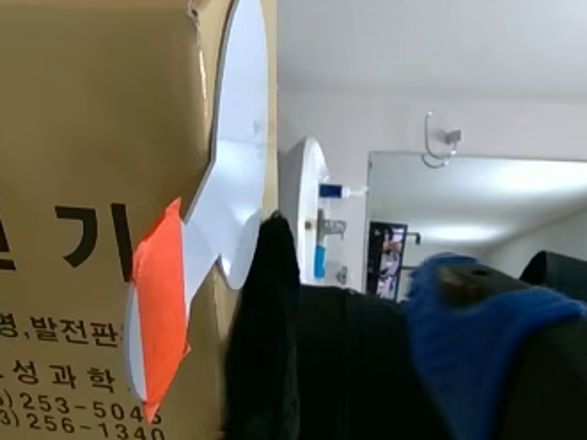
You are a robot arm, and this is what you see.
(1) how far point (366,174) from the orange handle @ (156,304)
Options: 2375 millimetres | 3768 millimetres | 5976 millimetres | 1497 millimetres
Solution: 2375 millimetres
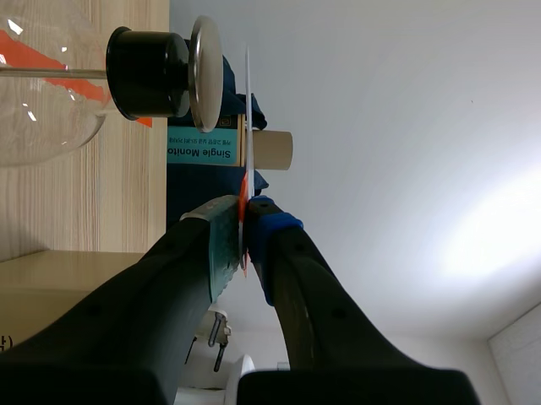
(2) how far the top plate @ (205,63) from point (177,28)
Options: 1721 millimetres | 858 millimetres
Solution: 858 millimetres
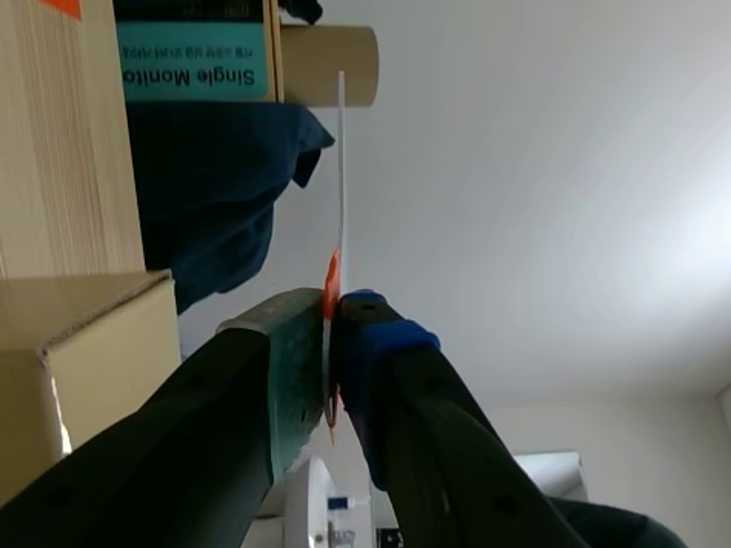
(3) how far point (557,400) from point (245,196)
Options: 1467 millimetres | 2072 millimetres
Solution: 2072 millimetres
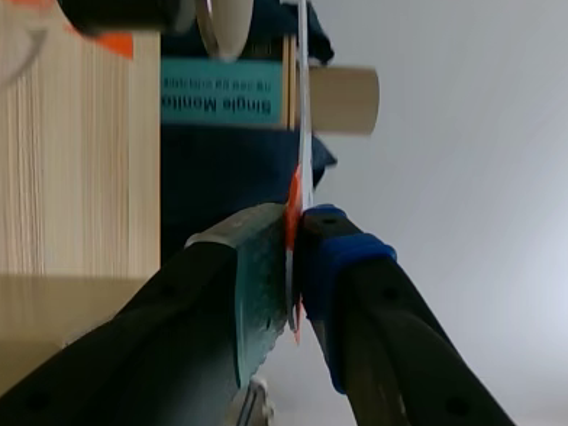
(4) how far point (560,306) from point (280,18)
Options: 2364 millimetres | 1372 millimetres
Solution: 1372 millimetres
